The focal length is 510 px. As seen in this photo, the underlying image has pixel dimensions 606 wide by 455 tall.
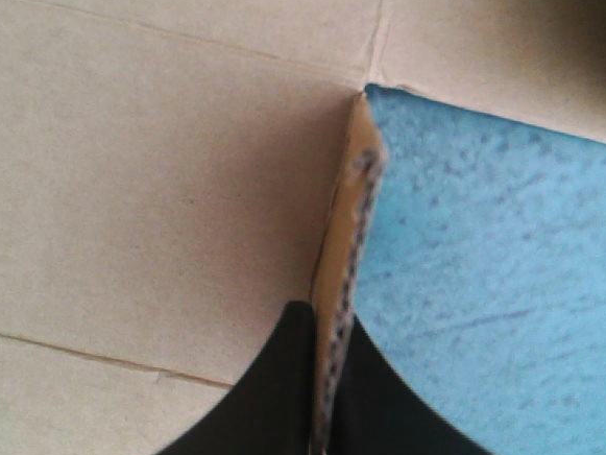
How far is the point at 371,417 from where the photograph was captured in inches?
2.93

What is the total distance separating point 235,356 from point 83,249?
6.0cm

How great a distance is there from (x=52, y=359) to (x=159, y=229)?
0.186ft

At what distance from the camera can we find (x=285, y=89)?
156mm

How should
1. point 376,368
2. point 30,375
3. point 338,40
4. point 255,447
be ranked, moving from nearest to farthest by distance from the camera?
point 255,447 → point 376,368 → point 338,40 → point 30,375

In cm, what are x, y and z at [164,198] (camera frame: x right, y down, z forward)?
(-4.4, -0.9, 16.3)

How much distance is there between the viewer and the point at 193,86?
0.506 feet

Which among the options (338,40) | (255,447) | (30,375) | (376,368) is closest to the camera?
(255,447)

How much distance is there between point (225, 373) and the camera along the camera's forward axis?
0.585ft

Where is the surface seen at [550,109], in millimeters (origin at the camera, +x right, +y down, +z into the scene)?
(78, -37, 161)

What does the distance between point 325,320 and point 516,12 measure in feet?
0.37

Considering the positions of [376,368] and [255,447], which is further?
[376,368]

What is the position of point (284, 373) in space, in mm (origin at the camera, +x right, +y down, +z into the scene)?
(-3, 24, 88)

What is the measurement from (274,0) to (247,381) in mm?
111

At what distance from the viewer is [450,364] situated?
7.16 inches

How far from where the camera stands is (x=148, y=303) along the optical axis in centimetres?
17.1

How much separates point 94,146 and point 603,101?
0.522ft

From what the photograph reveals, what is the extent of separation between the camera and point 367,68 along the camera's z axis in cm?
15.5

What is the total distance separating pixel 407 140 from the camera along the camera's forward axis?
161mm

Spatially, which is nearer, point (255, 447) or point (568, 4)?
point (255, 447)

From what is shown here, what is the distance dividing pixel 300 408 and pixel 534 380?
0.14 metres

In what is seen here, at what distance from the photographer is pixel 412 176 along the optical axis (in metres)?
0.17

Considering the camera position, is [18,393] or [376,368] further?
[18,393]
